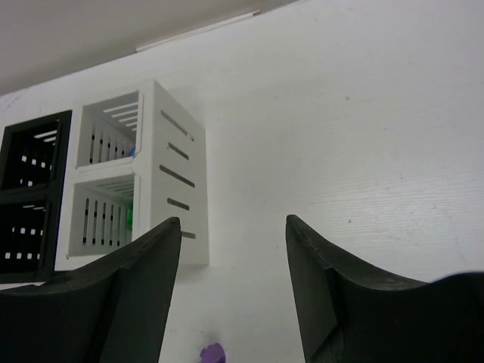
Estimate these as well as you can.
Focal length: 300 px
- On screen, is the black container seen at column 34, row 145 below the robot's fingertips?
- No.
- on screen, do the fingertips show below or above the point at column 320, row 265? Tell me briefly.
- The fingertips appear above the point at column 320, row 265 in the picture.
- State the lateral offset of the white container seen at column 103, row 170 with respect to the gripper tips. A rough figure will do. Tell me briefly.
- Around 0.13 m left.
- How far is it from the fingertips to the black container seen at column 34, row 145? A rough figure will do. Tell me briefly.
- 0.36 m away.
